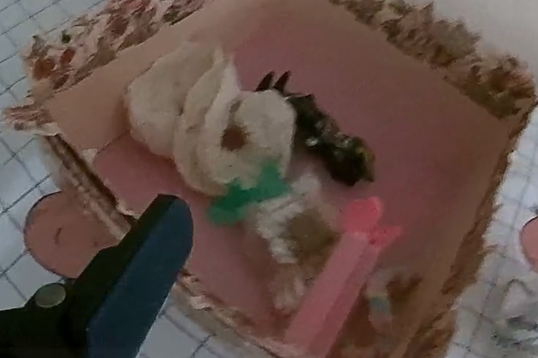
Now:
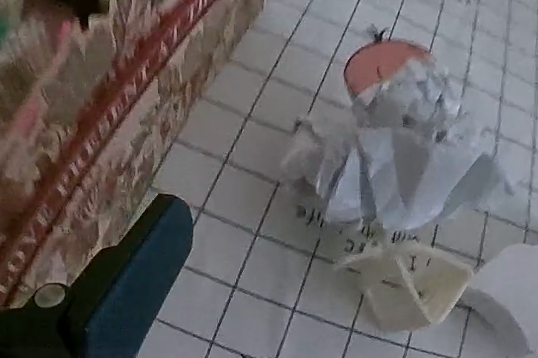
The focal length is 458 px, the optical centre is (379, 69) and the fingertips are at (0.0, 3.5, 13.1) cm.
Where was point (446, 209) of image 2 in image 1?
out of view
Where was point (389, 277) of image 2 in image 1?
out of view
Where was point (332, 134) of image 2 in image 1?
out of view
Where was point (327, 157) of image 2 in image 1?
out of view
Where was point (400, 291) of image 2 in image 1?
out of view
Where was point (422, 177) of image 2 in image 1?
out of view
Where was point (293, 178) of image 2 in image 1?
[508, 317]
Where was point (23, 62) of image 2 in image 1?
[315, 214]
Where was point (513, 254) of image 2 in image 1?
out of view
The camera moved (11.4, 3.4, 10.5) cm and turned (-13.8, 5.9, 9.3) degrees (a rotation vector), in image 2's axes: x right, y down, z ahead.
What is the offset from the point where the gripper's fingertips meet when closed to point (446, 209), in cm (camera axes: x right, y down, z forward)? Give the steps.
In image 1: out of view, so can't triangulate
Estimated depth ≈ 19.5 cm
Right of the camera ≈ 3.0 cm
Down from the camera ≈ 6.3 cm
Offset = (right, down, depth) - fingertips = (3.0, 6.3, 19.5) - (0.0, 3.5, 13.1) = (3.0, 2.8, 6.4) cm
If I closed now, would that point be between the fingertips? no
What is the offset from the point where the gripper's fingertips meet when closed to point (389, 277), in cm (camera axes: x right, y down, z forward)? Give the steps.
In image 1: out of view, so can't triangulate
Estimated depth ≈ 18.1 cm
Right of the camera ≈ 0.4 cm
Down from the camera ≈ 8.9 cm
Offset = (right, down, depth) - fingertips = (0.4, 8.9, 18.1) - (0.0, 3.5, 13.1) = (0.4, 5.4, 5.0) cm
If I closed now, would that point be between the fingertips? no
